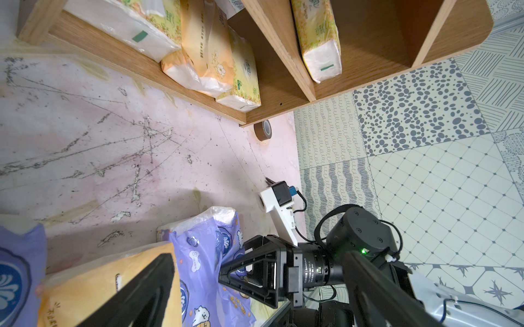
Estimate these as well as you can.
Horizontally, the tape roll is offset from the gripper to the right.
